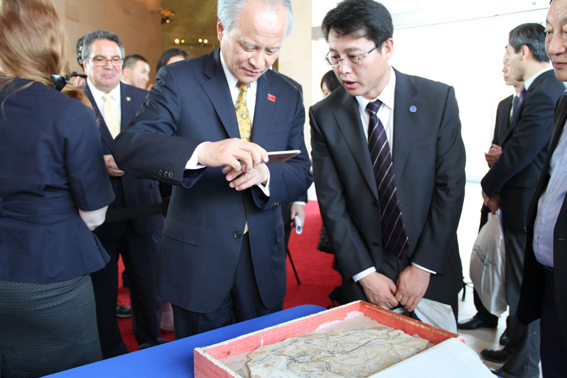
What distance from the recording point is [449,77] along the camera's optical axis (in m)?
7.09

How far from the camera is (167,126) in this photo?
161 cm

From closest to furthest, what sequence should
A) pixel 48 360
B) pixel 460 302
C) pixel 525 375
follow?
pixel 48 360 → pixel 525 375 → pixel 460 302

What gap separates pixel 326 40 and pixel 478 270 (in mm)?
1846

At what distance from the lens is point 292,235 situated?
6.37m

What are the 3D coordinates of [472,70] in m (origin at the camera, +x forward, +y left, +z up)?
(6.83, -2.71, 1.70)

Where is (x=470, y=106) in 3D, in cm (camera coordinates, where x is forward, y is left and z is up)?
(694, -272, 120)

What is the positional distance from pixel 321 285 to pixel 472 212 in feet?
10.8

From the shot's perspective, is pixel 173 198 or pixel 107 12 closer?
pixel 173 198

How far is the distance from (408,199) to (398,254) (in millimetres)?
205

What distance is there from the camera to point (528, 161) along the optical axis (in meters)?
2.72

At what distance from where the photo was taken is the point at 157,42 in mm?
11292

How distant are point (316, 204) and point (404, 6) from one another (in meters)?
3.46

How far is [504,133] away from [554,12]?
195 centimetres

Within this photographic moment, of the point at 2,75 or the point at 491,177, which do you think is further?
the point at 491,177

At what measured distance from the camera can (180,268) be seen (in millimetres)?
1670

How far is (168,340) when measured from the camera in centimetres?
315

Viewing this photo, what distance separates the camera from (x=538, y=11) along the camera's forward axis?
6.03 m

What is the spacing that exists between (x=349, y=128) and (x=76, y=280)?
1122 millimetres

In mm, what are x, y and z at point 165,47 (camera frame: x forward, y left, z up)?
(11690, 2876, 3453)

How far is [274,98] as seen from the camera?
1.79 metres

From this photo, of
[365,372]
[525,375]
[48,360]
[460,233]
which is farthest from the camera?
[460,233]
